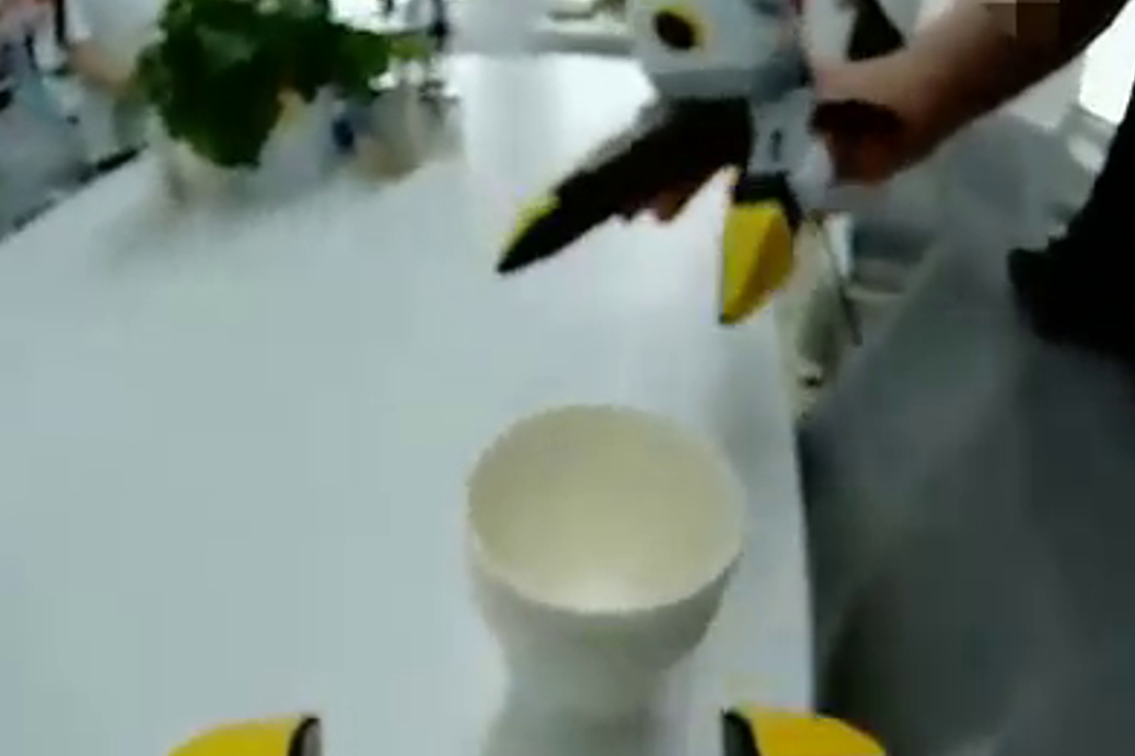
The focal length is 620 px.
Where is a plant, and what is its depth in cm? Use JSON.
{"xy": [235, 50], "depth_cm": 51.2}
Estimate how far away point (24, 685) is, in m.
0.229
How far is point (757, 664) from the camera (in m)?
0.239
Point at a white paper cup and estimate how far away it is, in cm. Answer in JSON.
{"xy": [603, 514], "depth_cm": 16.3}
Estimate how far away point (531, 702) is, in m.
0.235
